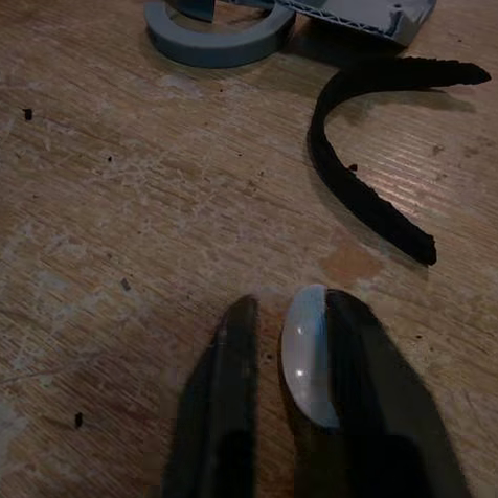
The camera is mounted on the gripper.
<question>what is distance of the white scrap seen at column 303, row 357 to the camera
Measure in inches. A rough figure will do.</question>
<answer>4 inches</answer>
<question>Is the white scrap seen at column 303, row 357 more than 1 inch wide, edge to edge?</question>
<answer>no</answer>
